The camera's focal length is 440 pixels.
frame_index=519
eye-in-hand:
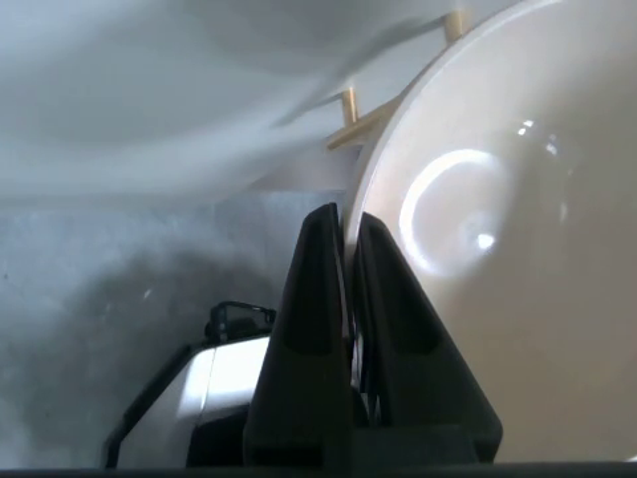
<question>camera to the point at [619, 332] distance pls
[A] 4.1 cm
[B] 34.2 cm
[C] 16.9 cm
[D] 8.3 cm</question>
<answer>C</answer>
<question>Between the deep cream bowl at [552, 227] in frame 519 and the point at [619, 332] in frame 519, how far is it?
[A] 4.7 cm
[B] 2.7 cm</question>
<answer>A</answer>
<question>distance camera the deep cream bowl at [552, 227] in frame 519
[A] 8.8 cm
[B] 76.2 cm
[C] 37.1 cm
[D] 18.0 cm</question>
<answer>D</answer>
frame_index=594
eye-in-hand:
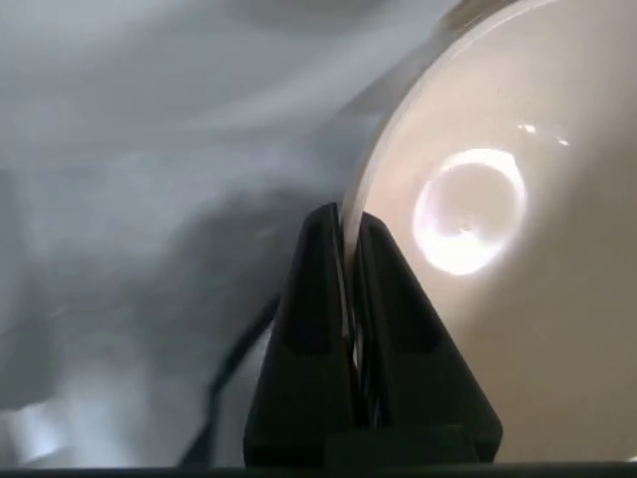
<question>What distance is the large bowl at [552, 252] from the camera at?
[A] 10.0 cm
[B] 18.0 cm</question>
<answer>B</answer>
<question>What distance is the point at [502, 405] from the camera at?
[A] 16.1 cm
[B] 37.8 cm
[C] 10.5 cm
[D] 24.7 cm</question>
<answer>A</answer>
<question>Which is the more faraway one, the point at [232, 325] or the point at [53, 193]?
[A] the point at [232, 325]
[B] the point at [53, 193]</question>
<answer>A</answer>
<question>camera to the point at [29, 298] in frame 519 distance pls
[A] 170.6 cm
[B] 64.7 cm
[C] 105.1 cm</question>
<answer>B</answer>
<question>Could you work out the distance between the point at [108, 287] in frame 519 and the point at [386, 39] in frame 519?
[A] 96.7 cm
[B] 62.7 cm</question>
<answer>B</answer>
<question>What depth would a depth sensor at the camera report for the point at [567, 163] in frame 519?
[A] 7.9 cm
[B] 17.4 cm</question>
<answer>B</answer>
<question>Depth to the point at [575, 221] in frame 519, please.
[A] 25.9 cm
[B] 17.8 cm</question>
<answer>B</answer>
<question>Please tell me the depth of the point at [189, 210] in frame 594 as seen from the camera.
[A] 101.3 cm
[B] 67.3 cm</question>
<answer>B</answer>
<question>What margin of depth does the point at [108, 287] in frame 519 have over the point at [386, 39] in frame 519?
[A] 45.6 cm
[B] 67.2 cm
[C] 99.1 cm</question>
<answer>A</answer>
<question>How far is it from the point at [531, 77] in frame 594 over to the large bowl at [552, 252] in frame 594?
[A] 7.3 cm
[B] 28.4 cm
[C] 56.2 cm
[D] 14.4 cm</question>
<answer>A</answer>
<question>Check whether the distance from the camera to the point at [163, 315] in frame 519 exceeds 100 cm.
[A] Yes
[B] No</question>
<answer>B</answer>
